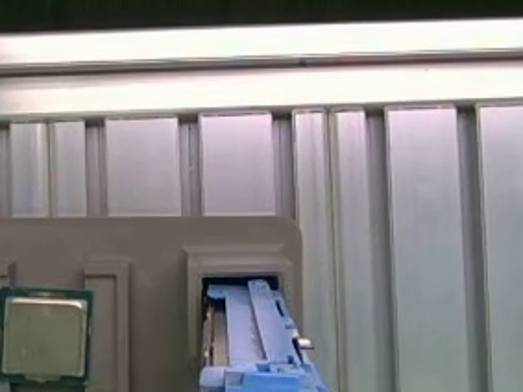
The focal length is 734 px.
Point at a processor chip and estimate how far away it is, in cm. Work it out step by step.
Position in the image: (47, 337)
Edge pixels: (42, 382), (46, 288)
Size in pixels = sqrt((46 - 42)^2 + (382 - 288)^2) = 94 px
True size: about 3.7 cm
Distance from the camera = focal length * true size / size in pixels = 734 * 3.7 / 94 = 28.9 cm
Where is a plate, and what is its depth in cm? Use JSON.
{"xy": [126, 248], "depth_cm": 29.8}
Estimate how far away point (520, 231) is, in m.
0.313
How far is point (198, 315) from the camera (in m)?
0.276
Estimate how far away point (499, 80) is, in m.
0.316
